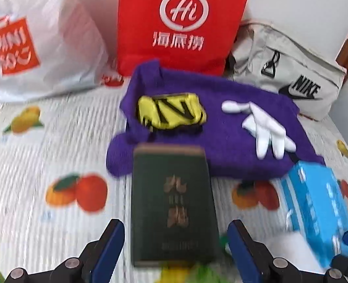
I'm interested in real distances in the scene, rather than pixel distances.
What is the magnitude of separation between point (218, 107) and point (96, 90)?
0.760ft

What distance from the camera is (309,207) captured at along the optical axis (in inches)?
8.46

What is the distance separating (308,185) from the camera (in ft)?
0.742

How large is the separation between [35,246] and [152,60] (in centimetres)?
34.7

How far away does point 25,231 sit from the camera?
17.4 centimetres

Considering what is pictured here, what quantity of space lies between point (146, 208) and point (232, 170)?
0.141 m

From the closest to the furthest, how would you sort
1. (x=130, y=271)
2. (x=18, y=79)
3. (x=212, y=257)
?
1. (x=212, y=257)
2. (x=130, y=271)
3. (x=18, y=79)

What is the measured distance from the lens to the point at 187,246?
0.485 ft

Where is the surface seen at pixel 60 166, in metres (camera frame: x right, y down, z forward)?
(-0.154, 0.030, 0.241)

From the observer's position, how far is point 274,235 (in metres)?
0.228

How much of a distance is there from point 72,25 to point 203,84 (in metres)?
0.265

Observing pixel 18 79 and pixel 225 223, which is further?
pixel 18 79

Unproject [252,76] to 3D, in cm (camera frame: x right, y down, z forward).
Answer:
(17.0, -14.8, 40.5)

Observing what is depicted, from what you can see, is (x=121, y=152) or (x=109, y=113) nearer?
(x=121, y=152)

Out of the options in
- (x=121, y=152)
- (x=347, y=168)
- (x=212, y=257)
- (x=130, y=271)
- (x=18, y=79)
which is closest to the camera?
(x=212, y=257)

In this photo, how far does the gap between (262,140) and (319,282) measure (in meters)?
0.279

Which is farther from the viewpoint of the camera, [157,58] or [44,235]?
[157,58]

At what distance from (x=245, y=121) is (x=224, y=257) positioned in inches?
9.20

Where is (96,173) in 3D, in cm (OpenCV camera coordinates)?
(-10.0, 4.0, 24.5)

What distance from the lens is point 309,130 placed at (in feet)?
1.355

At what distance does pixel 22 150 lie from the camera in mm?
244

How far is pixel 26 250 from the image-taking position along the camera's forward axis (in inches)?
6.31

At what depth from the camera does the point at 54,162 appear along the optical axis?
0.243 m
